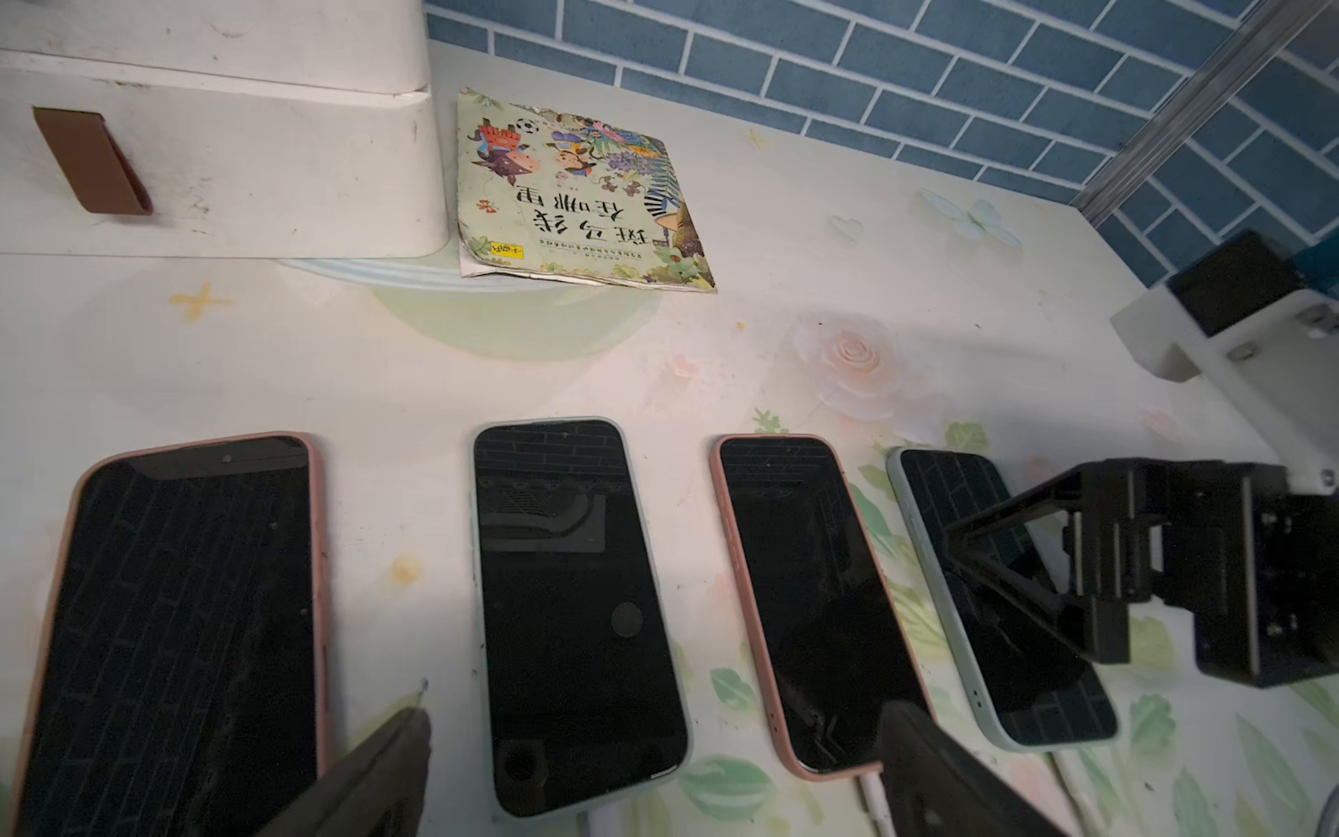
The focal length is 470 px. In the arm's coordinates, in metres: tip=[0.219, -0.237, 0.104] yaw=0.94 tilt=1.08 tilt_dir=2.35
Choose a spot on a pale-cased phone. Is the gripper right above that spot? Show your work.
Pale-cased phone: pixel (572, 602)
Spot straight below the gripper: (584, 742)
Offset right in the image ≈ -0.009 m
Offset up in the image ≈ 0.046 m
Image right, in the arm's axes = (cos(yaw), sin(yaw)) = (cos(0.94), sin(0.94)) = (0.590, 0.808)
Image up, in the arm's axes = (-sin(yaw), cos(yaw)) = (-0.808, 0.590)
Move = offset right × image right + offset up × image up = -0.009 × (0.590, 0.808) + 0.046 × (-0.808, 0.590) = (-0.042, 0.020) m
New position = tip + move = (0.219, -0.237) + (-0.042, 0.020) = (0.177, -0.217) m
Distance to move = √((-0.042)² + 0.020²) = 0.047 m
Lined up (within 0.02 m)? 0.047 ≥ 0.02, so no
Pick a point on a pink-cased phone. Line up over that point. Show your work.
Pink-cased phone: pixel (811, 593)
Spot straight below the gripper: (584, 742)
Offset right in the image ≈ 0.100 m
Offset up in the image ≈ 0.055 m
Image right, in the arm's axes = (cos(yaw), sin(yaw)) = (cos(0.94), sin(0.94)) = (0.590, 0.808)
Image up, in the arm's axes = (-sin(yaw), cos(yaw)) = (-0.808, 0.590)
Move = offset right × image right + offset up × image up = 0.100 × (0.590, 0.808) + 0.055 × (-0.808, 0.590) = (0.015, 0.113) m
New position = tip + move = (0.219, -0.237) + (0.015, 0.113) = (0.234, -0.124) m
Distance to move = √(0.015² + 0.113²) = 0.114 m
Lined up before the move (within 0.02 m)? 0.114 ≥ 0.02, so no
